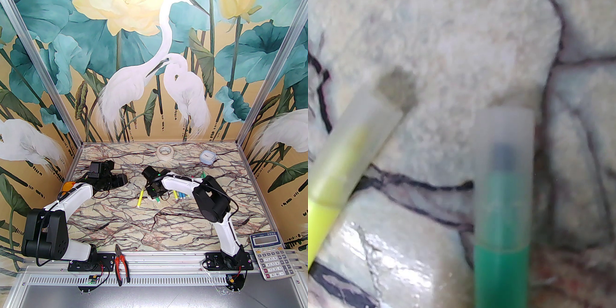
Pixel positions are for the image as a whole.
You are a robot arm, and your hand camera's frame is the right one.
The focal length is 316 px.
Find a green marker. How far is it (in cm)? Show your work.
Pixel: (500, 253)
Endpoints: (473, 250), (529, 251)
Size in the image = sqrt((529 - 473)^2 + (251 - 250)^2) = 56 px
Real size: about 1.4 cm
Distance from the camera = focal length * real size / size in the image = 316 * 1.4 / 56 = 7.9 cm
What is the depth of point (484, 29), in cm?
8.4
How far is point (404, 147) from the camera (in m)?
0.089
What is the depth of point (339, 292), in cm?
9.5
